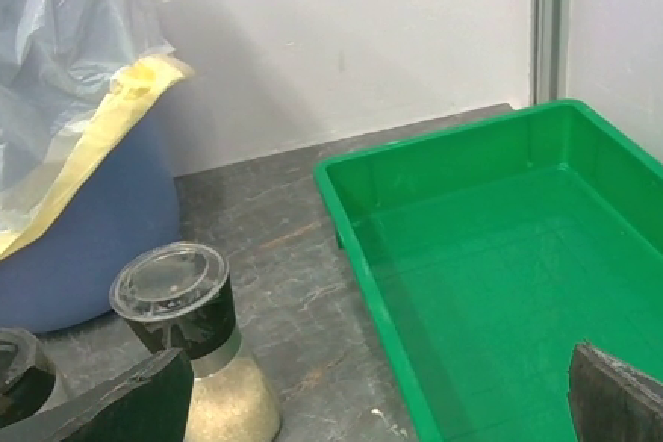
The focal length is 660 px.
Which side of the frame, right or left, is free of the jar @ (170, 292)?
right
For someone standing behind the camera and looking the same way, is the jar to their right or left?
left
